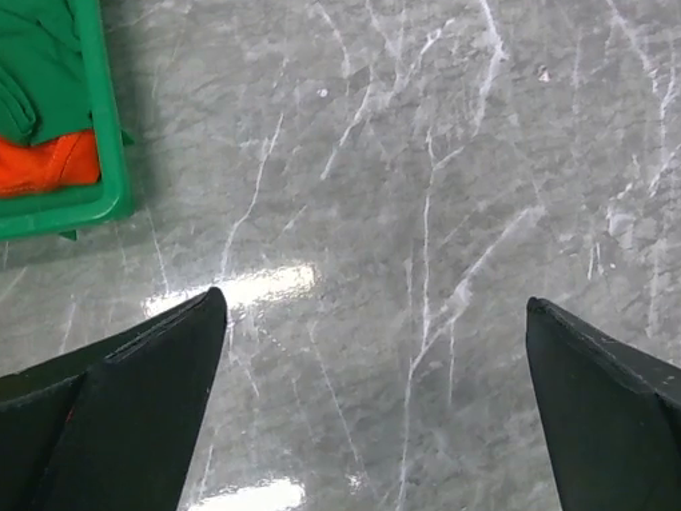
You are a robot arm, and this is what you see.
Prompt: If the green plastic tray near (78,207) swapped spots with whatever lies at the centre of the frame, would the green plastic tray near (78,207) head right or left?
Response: Right.

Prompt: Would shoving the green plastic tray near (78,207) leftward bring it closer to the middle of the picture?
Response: No.

